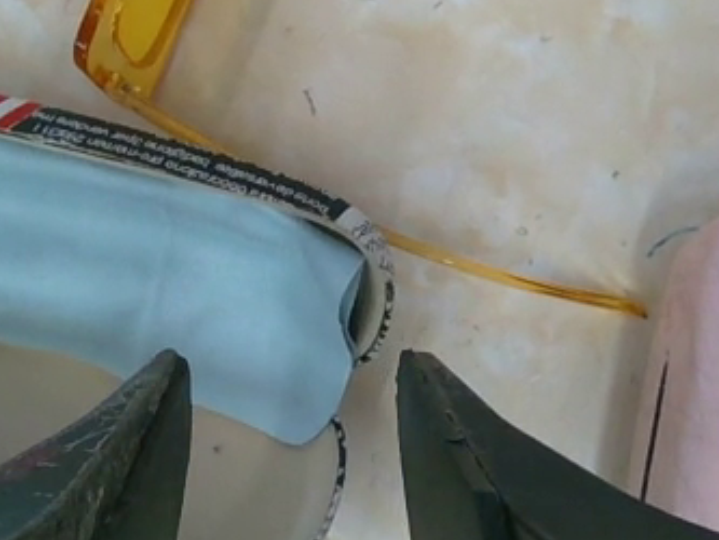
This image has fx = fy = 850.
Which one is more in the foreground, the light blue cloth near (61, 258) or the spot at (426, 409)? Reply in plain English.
I'd say the spot at (426, 409).
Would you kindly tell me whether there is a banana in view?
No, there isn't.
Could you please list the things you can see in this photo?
There is a light blue cloth, an item with a black-and-white printed edge, amber-coloured glasses, a pink object and two dark gripper fingers.
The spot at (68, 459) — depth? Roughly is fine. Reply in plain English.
Approximately 93 mm.
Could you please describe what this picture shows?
A gripper's dark fingers reach over a pale, mottled surface towards a light blue cloth lying in or on an item with a printed edge, with amber glasses behind it and a pink object to the right.
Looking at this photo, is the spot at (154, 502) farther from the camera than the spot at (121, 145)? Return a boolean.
False
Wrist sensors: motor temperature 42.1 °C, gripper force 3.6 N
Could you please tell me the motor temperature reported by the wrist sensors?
The motor temperature is 42.1 °C.
